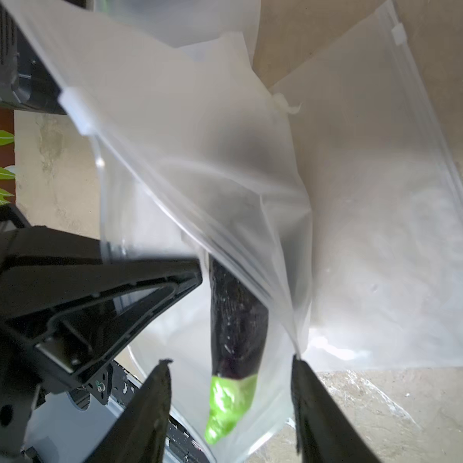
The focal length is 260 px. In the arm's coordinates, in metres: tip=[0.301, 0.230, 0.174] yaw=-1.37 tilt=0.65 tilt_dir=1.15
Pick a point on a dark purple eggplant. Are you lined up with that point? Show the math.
Dark purple eggplant: at (237, 317)
Where the gripper would land, going straight down: (325, 274)
Error right in the picture ≈ -0.012 m
Error up in the picture ≈ 0.011 m (measured in the arm's xy plane; from this camera angle, the point appears below the landing spot)
Picture right, in the arm's axes = (cos(yaw), sin(yaw)) = (cos(-1.37), sin(-1.37)) = (0.199, -0.980)
Picture up, in the arm's axes = (-sin(yaw), cos(yaw)) = (0.980, 0.199)
Move = error right · picture right + error up · picture up = -0.012 · (0.199, -0.980) + 0.011 · (0.980, 0.199) = (0.008, 0.014) m
New position = tip + move = (0.301, 0.230) + (0.008, 0.014) = (0.309, 0.244) m
Length of the move = √(0.008² + 0.014²) = 0.016 m
Lined up (within 0.02 m)? 0.016 < 0.02, so yes
